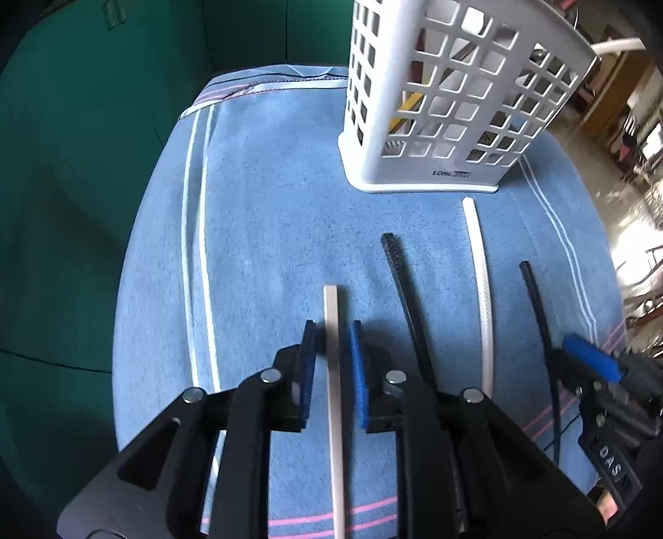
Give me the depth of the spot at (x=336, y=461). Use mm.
100mm.
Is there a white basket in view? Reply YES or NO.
YES.
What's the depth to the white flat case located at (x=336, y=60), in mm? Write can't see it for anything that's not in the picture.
can't see it
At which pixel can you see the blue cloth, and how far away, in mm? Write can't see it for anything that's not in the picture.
(x=257, y=232), 146mm
